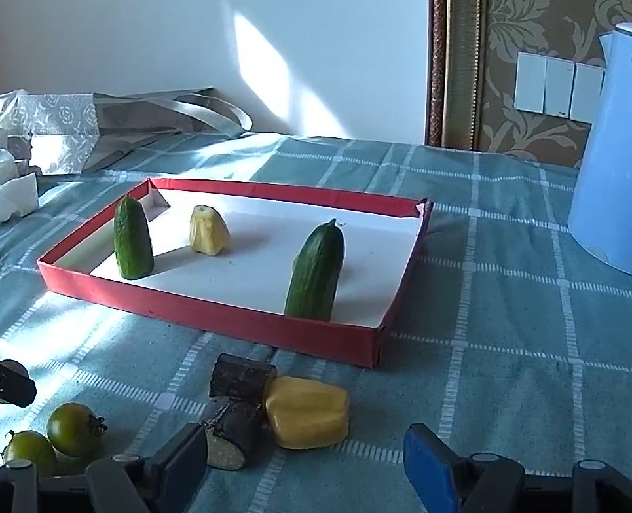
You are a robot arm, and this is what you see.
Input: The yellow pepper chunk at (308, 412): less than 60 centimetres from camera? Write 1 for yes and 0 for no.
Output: 1
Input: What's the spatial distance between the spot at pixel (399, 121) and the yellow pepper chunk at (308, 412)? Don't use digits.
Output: Sixty-seven centimetres
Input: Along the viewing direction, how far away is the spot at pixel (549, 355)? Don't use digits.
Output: Thirty-two centimetres
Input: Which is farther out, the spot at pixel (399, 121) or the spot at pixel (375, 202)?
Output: The spot at pixel (399, 121)
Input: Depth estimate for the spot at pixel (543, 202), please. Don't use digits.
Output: Fifty-two centimetres
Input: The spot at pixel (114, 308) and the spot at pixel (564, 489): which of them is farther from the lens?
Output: The spot at pixel (114, 308)
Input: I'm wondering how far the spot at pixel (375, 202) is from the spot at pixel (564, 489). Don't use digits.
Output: Forty centimetres
